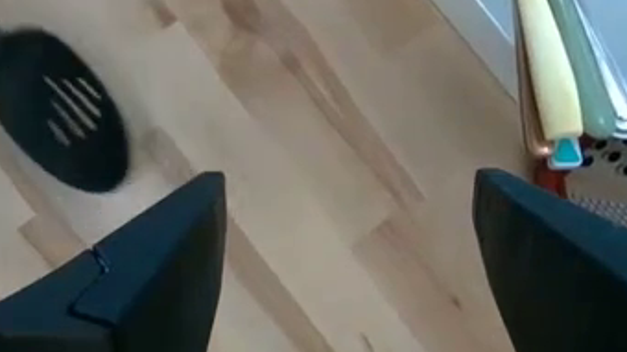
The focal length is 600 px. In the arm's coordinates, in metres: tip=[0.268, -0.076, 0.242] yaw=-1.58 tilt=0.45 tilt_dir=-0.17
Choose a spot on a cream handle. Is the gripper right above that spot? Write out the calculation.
Cream handle: at (552, 74)
Spot straight below the gripper: (291, 167)
Error right in the image ≈ 0.127 m
Error up in the image ≈ 0.048 m
Image right, in the arm's axes = (cos(yaw), sin(yaw)) = (cos(-1.58), sin(-1.58)) = (-0.009, -1.000)
Image up, in the arm's axes = (-sin(yaw), cos(yaw)) = (1.000, -0.009)
Move = error right × image right + error up × image up = 0.127 × (-0.009, -1.000) + 0.048 × (1.000, -0.009) = (0.047, -0.127) m
Target = tip + move = (0.268, -0.076) + (0.047, -0.127) = (0.315, -0.203) m
Length of the move = √(0.047² + (-0.127)²) = 0.135 m
Lined up (within 0.02 m)? 0.135 ≥ 0.02, so no
